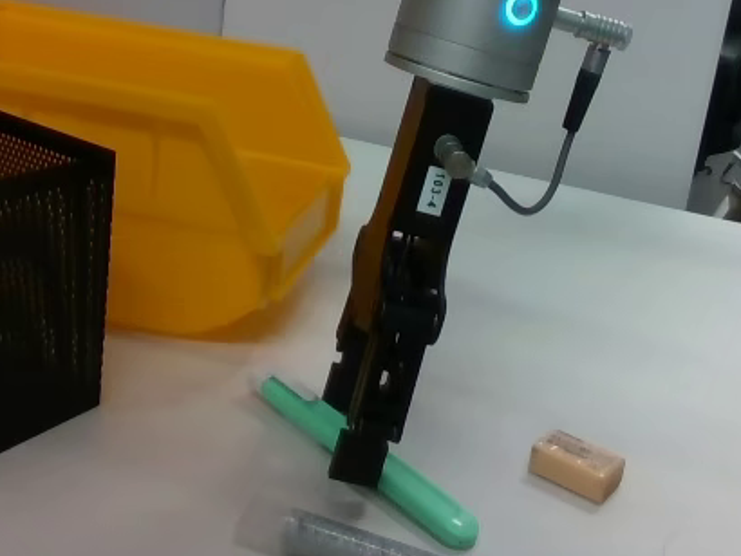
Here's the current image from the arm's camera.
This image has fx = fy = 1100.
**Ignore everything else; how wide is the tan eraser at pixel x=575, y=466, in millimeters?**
21 millimeters.

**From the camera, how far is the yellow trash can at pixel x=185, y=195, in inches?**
19.2 inches.

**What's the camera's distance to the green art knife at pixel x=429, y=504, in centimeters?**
40.2 centimeters.

